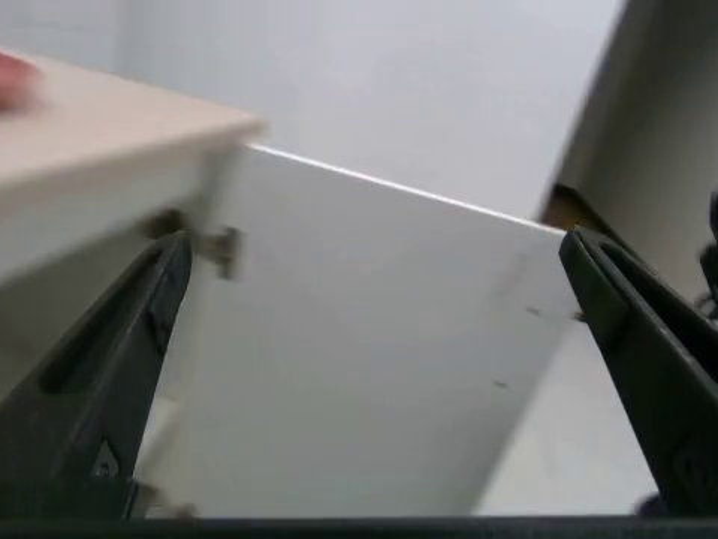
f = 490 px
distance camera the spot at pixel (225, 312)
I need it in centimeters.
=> I'd estimate 55.4 centimeters.
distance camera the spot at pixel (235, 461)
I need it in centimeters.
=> I'd estimate 64.7 centimeters.
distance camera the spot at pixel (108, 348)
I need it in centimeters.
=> I'd estimate 8.7 centimeters.
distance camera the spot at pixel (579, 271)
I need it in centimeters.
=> I'd estimate 12.1 centimeters.
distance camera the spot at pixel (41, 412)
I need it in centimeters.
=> I'd estimate 7.3 centimeters.
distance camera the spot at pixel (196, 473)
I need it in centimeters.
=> I'd estimate 66.0 centimeters.
